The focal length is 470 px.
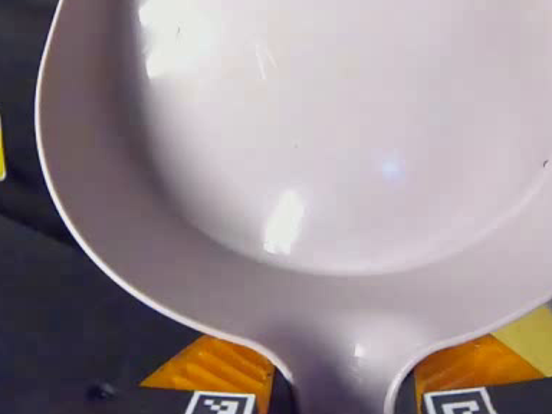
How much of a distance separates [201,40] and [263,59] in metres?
0.026

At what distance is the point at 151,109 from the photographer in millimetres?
163

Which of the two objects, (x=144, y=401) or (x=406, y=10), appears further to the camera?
(x=406, y=10)

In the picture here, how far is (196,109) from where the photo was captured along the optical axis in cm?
15.8

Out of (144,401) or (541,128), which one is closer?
(144,401)

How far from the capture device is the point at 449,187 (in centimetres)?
14.5

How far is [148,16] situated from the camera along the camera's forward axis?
155 mm

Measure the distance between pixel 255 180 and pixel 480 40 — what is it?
0.094 meters

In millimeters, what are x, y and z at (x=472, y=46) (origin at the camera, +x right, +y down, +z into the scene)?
(66, -59, 134)

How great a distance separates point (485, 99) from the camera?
0.449ft

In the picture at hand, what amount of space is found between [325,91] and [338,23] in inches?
1.06

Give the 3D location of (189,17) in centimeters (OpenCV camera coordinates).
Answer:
(-3.4, -7.6, 15.2)

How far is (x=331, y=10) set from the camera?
0.458 ft

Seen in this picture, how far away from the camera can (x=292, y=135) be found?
147 millimetres

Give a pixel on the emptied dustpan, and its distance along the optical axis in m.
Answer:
(351,114), 0.143 m

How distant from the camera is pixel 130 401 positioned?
0.087m

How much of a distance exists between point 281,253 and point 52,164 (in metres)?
0.083

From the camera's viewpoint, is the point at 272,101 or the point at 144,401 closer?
the point at 144,401
